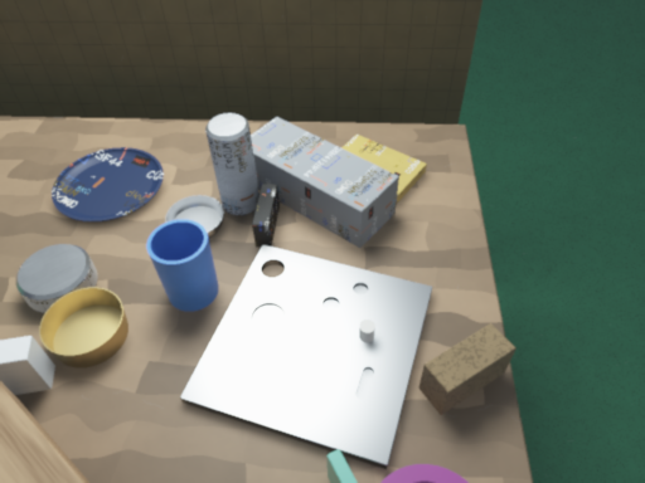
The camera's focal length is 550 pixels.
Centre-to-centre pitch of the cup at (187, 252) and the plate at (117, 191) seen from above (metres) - 0.239 m
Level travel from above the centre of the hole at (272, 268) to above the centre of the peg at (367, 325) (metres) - 0.146 m
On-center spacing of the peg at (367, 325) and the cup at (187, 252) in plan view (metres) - 0.218 m
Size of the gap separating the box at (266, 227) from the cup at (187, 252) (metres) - 0.066 m
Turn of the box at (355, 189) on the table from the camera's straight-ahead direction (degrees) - 50 degrees
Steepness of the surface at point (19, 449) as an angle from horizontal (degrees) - 0 degrees
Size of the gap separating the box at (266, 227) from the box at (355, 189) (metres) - 0.007 m
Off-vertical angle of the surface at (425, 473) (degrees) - 90 degrees
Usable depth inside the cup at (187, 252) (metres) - 0.084 m
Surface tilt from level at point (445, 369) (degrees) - 0 degrees
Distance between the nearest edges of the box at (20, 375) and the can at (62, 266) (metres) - 0.070 m
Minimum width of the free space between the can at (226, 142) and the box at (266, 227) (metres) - 0.007 m
